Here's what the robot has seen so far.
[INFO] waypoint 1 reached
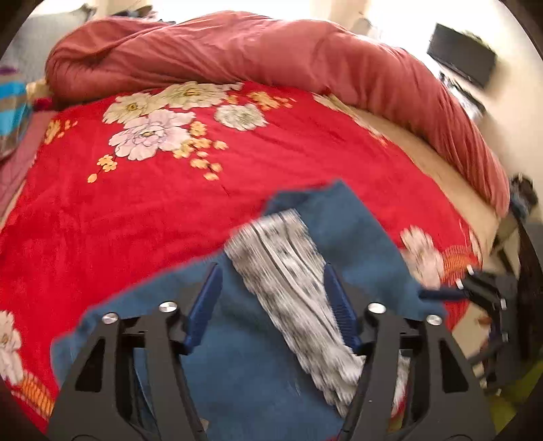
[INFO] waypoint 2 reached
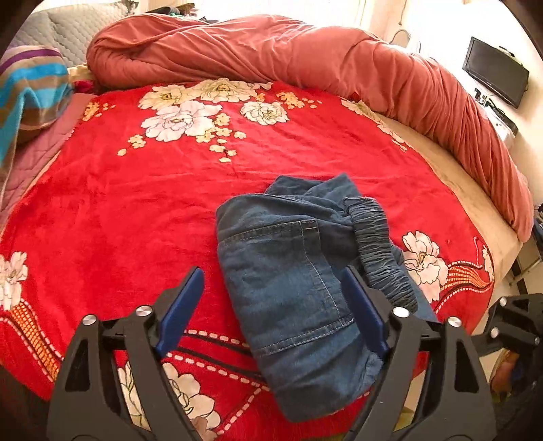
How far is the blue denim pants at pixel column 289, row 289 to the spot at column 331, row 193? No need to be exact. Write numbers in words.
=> Fourteen centimetres
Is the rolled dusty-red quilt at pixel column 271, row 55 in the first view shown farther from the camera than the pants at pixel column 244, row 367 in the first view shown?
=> Yes
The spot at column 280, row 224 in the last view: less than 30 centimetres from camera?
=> Yes
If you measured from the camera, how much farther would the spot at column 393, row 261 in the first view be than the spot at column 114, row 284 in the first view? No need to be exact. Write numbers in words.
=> Six centimetres
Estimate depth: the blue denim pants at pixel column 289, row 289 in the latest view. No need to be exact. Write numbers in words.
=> Fourteen centimetres
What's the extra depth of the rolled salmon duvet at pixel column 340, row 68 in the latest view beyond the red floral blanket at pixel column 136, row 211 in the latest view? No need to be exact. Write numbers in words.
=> Thirty-one centimetres
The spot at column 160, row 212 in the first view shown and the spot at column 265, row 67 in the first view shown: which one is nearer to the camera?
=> The spot at column 160, row 212 in the first view shown
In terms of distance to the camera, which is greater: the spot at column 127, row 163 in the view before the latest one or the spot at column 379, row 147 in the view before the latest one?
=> The spot at column 379, row 147 in the view before the latest one
